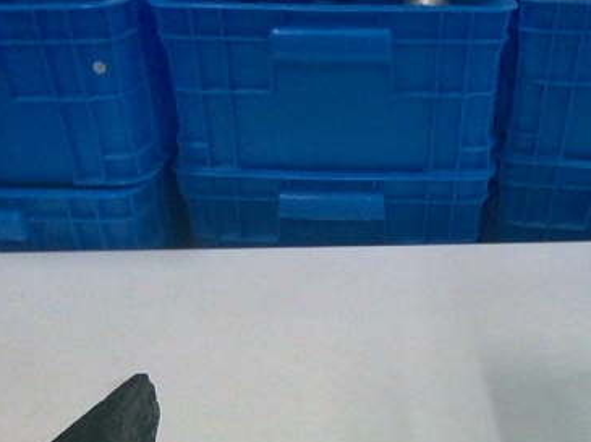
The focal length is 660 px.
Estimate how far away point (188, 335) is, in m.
0.502
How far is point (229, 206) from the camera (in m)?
0.648
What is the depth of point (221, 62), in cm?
57.5
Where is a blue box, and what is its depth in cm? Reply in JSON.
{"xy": [237, 208], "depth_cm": 64.8}
